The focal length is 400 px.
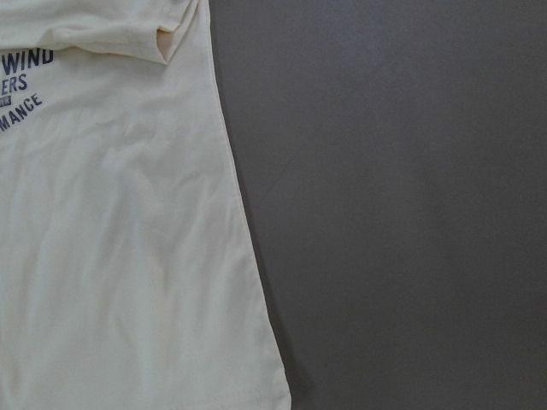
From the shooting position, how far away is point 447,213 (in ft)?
0.77

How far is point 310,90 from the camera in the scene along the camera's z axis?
0.26 meters

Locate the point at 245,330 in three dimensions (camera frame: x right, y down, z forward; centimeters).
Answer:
(-1.7, 7.6, 23.6)

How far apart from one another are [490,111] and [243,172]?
0.16m

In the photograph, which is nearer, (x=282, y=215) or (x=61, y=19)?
(x=282, y=215)

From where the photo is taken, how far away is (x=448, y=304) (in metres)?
0.23

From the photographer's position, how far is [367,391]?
0.22 meters

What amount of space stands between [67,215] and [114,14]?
150mm

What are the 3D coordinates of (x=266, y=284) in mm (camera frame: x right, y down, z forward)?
(-5, 50, 242)

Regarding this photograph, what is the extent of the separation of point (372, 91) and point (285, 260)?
12.2 centimetres

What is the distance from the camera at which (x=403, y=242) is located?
9.28 inches

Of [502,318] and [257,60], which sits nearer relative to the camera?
[502,318]

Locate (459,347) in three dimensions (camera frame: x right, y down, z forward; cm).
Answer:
(10.4, 8.1, 22.2)

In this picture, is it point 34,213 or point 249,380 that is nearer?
point 249,380

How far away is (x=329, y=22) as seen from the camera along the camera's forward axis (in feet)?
0.88

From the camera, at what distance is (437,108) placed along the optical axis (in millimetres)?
247

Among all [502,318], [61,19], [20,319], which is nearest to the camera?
[502,318]

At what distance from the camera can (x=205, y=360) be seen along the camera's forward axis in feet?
0.77

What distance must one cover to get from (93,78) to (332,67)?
166mm

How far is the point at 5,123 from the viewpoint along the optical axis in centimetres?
28.1

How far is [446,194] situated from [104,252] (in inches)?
8.49

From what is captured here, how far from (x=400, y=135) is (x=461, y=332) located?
0.398 feet

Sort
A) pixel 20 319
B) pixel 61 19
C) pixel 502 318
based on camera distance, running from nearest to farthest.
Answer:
pixel 502 318 < pixel 20 319 < pixel 61 19
